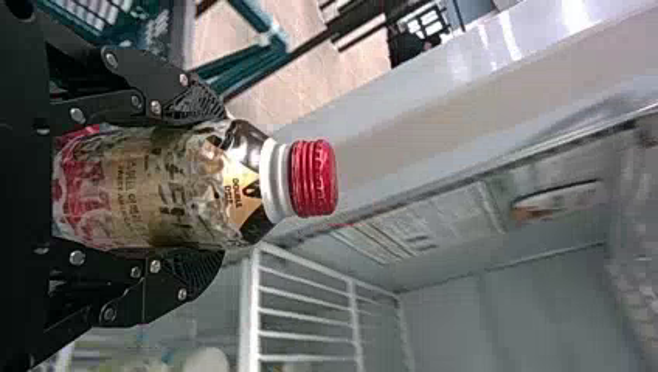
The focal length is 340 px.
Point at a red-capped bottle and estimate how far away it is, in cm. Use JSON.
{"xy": [197, 186], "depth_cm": 12.6}
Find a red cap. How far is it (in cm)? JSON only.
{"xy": [314, 182], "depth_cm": 13.0}
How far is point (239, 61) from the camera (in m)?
0.28
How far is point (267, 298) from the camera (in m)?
0.28
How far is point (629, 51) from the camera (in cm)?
17.2
